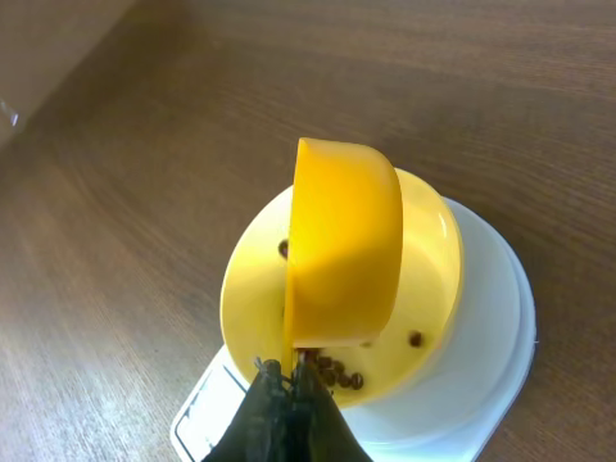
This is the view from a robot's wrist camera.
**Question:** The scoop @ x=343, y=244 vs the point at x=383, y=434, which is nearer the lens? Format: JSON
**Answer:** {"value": "scoop @ x=343, y=244"}

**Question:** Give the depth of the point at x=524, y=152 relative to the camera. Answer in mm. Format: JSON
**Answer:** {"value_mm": 271}

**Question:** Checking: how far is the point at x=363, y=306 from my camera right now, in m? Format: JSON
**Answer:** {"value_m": 0.102}

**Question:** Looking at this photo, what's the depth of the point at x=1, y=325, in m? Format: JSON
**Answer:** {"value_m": 0.452}

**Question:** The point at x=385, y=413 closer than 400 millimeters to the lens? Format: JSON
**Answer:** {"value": true}

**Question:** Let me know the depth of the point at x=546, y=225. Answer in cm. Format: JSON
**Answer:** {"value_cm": 24.2}

